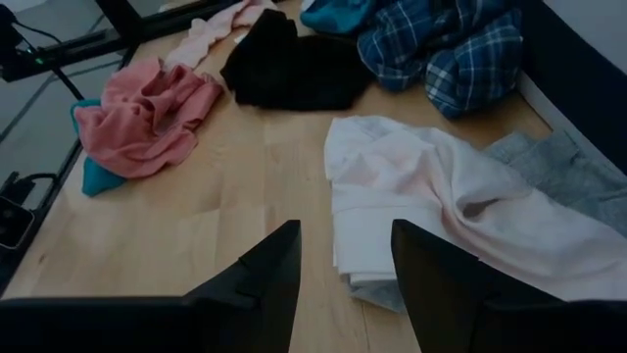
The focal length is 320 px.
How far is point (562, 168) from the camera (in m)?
0.224
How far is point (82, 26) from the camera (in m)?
0.652
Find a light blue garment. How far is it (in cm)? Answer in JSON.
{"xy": [101, 180], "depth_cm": 33.6}
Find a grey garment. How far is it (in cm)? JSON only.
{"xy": [575, 179], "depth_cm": 21.5}
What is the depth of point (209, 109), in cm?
39.8
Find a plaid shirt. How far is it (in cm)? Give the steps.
Location: (447, 42)
Edges: (361, 59), (520, 59)
Apparent span = 520 - 361 = 159 px
Physical span ~ 14.6 cm
Distance from the camera = focal length * physical span / apparent span = 320 * 14.6 / 159 = 29.4 cm
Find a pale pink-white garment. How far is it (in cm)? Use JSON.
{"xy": [408, 175], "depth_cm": 20.6}
